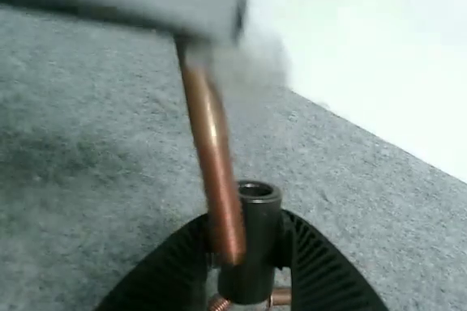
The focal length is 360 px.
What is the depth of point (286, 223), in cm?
12.0
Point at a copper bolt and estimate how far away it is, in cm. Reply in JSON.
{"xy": [206, 110], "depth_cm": 11.1}
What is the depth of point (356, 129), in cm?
45.9
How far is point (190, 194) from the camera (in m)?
0.277
